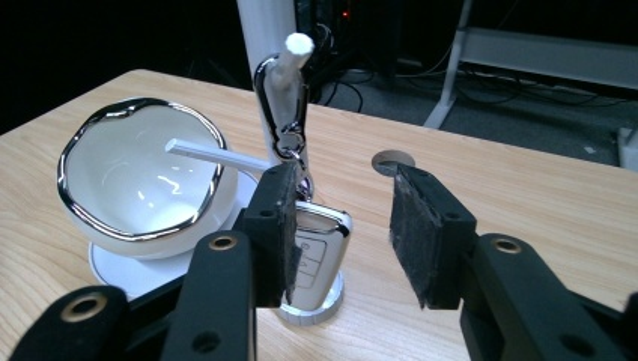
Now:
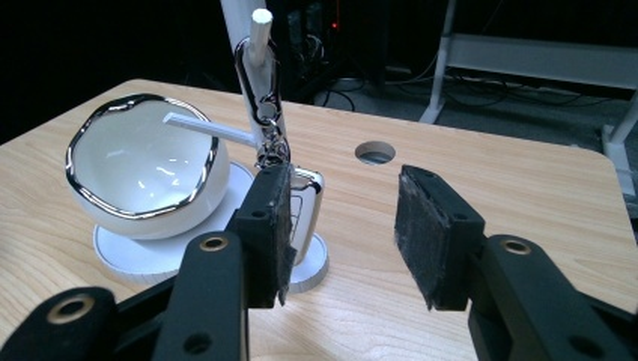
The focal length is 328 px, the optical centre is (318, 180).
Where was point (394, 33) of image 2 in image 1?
[407, 25]
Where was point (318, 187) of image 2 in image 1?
[345, 230]
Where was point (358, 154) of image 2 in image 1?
[375, 163]
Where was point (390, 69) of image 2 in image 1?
[400, 62]
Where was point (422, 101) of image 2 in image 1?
[432, 96]
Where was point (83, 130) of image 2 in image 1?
[77, 137]
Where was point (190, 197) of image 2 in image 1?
[193, 218]
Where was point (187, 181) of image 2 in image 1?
[191, 192]
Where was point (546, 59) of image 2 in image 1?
[565, 57]
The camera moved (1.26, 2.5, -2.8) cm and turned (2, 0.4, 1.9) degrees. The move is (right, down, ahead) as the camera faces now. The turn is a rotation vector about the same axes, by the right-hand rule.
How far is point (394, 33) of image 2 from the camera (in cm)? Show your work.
Match in image 1: (407, 25)
Lens distortion: small
Corrected for the turn = (407, 25) rotated by (-2, -0.4, -1.9) degrees = (398, 36)
Shift in x = 398 - 394 = 4 px, too small to triangulate
Depth ≈ 193.8 cm
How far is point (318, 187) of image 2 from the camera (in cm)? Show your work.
Match in image 1: (345, 230)
Lens distortion: small
Corrected for the turn = (345, 230) rotated by (-2, -0.4, -1.9) degrees = (345, 241)
Shift in y = 241 - 187 = 54 px
Pixels from centre = 241 - 180 = 61 px
Depth = (focal length · move down - pixels from centre · move ahead) / shift = (328 · 2.5 - 61 · (-2.8)) / 54 = (820 - (-170.8)) / 54 = 990.8 / 54 = 18.3 cm
